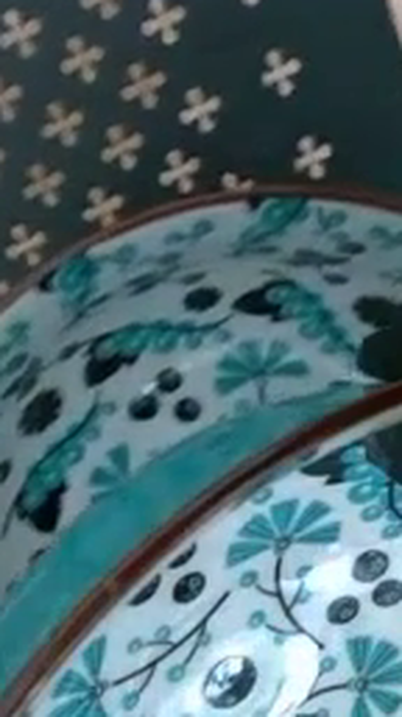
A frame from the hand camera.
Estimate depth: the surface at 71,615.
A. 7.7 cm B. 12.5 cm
A.

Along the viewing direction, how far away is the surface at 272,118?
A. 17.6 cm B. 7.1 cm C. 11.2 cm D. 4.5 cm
A.

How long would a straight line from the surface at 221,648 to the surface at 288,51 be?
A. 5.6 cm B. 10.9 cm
B.

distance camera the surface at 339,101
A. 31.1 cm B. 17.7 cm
B.

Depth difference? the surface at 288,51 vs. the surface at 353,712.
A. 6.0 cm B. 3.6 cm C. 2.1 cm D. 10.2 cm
B.

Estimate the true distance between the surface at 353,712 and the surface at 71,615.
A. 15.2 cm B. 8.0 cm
B.

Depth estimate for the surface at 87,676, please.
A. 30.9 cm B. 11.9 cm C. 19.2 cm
B.

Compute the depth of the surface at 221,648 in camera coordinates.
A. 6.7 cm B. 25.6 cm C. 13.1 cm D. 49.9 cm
C.

